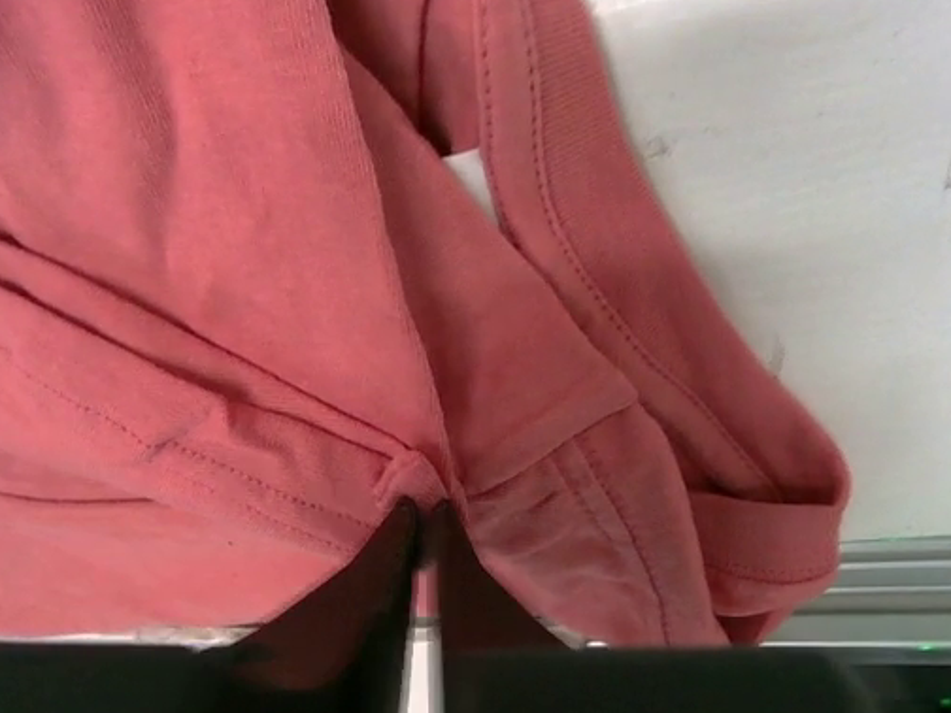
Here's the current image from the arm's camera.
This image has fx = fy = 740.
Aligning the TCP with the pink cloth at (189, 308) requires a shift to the left.
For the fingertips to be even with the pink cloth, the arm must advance 40 millimetres.
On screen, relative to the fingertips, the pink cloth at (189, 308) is higher.
